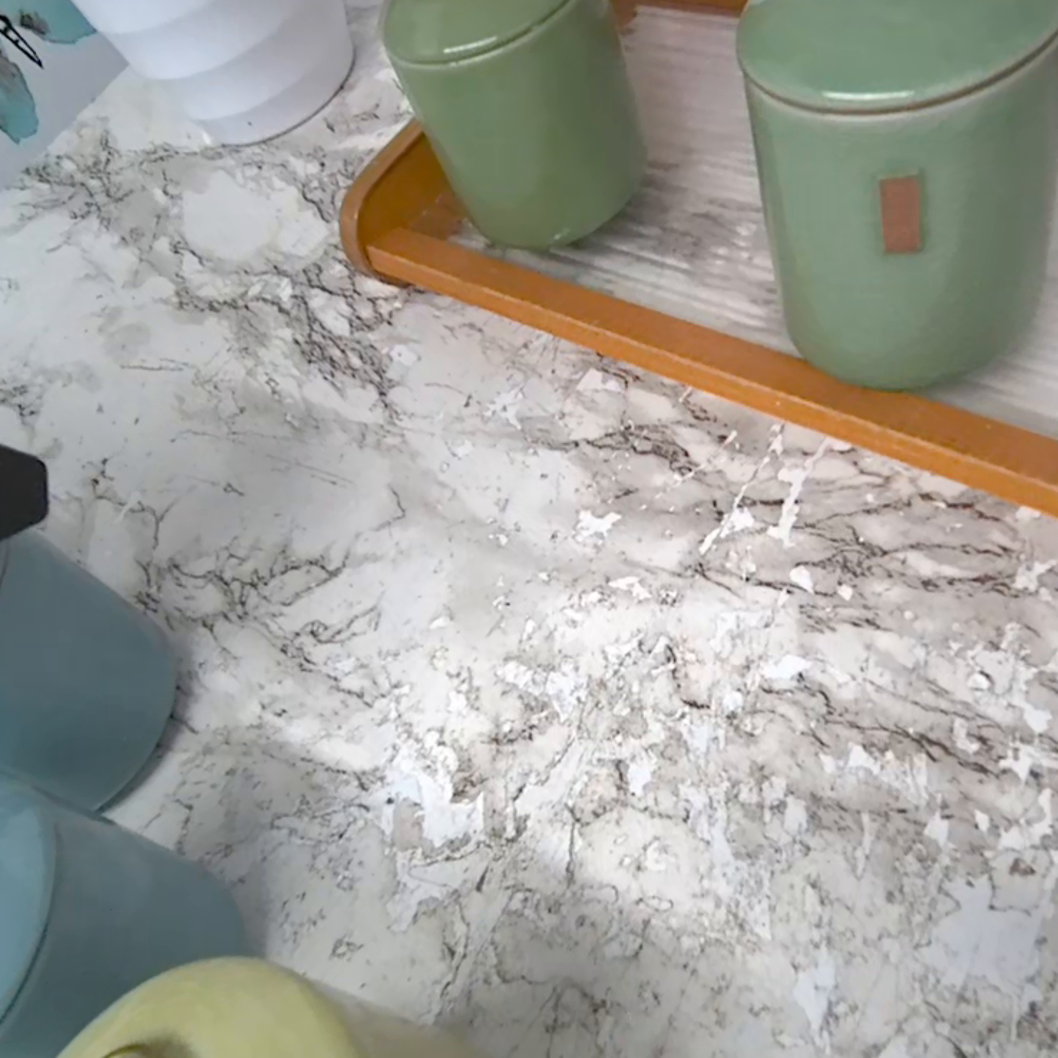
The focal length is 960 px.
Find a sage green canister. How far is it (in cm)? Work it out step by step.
Position in the image: (908, 36)
Endpoints: (751, 126), (1057, 162)
Apparent size = sqrt((1057 - 751)**2 + (162 - 126)**2) = 308 px
Physical size ~ 7.5 cm
Depth = focal length * physical size / apparent size = 960 * 7.5 / 308 = 23.4 cm
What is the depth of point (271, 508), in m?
0.358
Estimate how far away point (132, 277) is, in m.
0.463
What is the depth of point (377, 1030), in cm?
17.7
